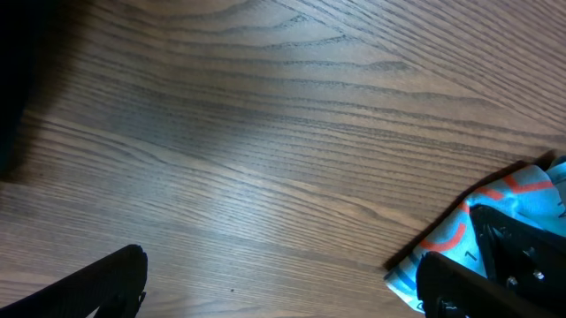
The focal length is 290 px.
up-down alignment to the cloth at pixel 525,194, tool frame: Down by 7.0 centimeters
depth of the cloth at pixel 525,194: 25.8 centimeters
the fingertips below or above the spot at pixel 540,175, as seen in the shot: Below
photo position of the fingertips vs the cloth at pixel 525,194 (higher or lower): Lower
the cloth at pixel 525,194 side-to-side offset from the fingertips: Right by 22.0 centimeters
